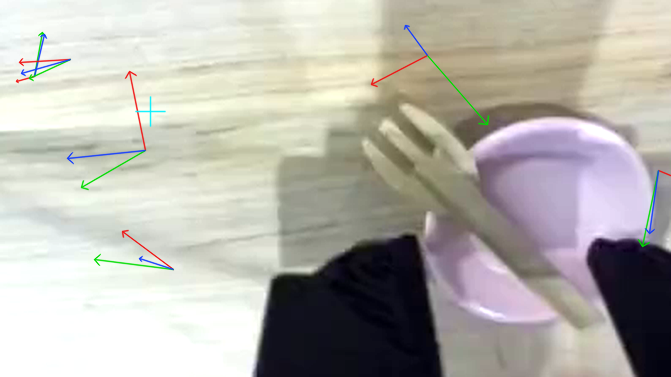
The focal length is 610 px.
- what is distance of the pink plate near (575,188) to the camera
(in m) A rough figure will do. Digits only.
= 0.21
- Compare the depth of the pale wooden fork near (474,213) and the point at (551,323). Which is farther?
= point at (551,323)
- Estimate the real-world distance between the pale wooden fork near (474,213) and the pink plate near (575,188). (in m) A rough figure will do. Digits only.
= 0.04
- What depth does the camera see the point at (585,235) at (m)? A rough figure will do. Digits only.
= 0.22
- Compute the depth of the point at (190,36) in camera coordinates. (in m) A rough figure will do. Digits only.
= 0.19
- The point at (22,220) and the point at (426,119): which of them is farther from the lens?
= point at (22,220)
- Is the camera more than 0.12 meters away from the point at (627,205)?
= Yes
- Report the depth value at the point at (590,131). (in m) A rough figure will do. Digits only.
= 0.19
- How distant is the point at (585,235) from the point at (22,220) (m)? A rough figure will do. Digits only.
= 0.20
